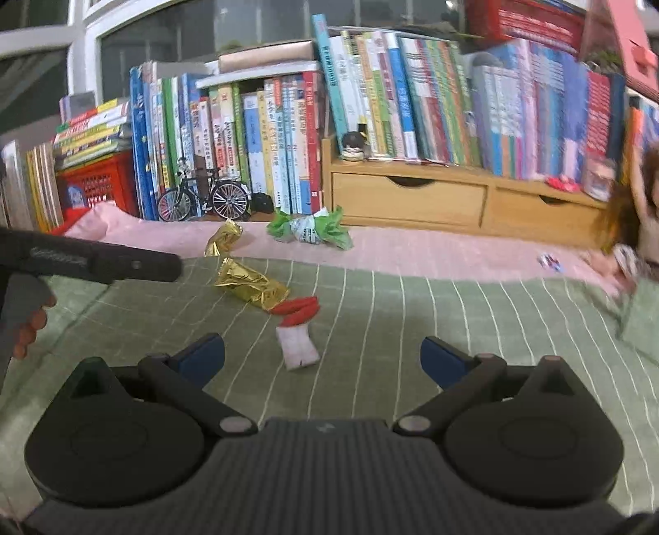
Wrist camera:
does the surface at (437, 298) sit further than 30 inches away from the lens no
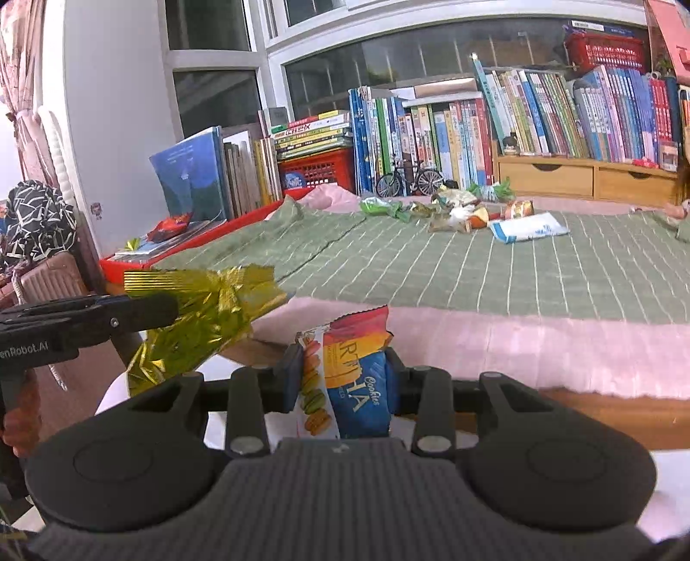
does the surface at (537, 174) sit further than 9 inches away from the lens yes
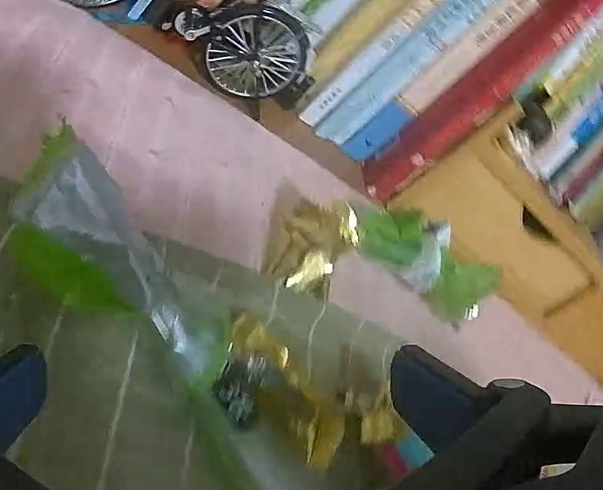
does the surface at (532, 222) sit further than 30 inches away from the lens no
